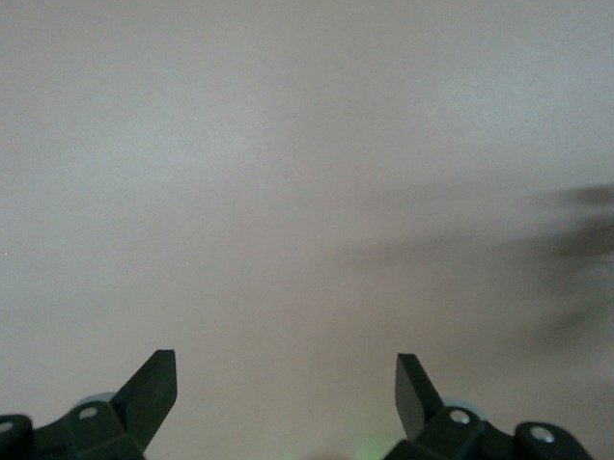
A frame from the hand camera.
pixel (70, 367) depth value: 63.5 cm
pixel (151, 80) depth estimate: 55.5 cm
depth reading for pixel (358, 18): 54.1 cm
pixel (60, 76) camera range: 55.4 cm
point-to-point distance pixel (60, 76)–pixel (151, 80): 13.4 cm
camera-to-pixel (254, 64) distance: 55.2 cm
